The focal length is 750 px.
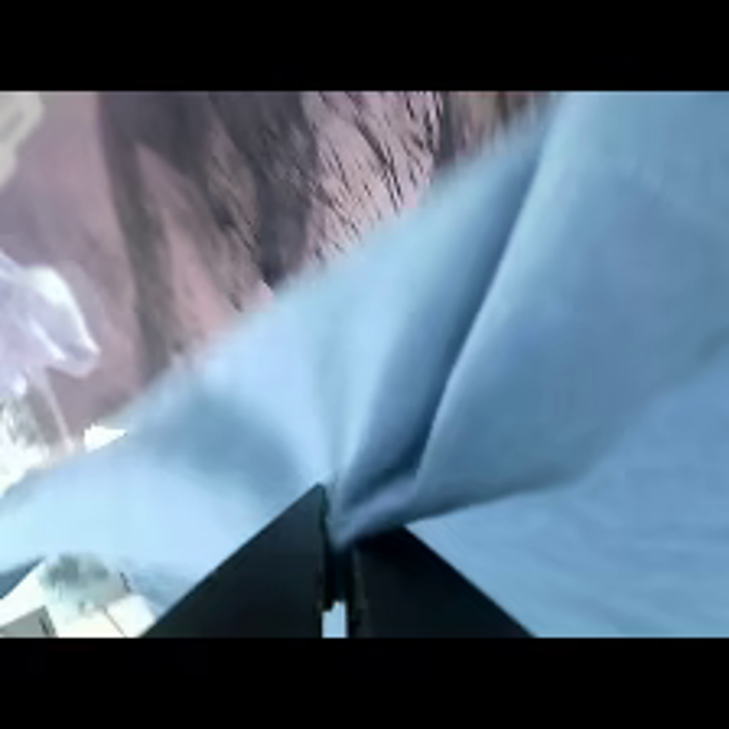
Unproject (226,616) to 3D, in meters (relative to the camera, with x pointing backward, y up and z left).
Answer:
(-0.128, -0.036, 0.015)

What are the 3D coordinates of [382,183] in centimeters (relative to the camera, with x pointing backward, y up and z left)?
(-31.7, 9.4, -2.8)

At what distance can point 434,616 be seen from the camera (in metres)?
0.128

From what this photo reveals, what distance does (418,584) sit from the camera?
13.4cm

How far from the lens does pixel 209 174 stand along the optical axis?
16.16 inches

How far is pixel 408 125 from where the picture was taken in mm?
298

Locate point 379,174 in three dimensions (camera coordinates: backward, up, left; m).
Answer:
(-0.317, 0.098, -0.027)

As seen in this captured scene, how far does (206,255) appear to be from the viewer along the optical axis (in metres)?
0.437

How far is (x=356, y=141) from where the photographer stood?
1.054 ft

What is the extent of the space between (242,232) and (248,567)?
29.3 centimetres

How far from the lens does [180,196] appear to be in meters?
0.441

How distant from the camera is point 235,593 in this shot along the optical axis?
0.130 m

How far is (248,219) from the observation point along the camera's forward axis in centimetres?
39.5
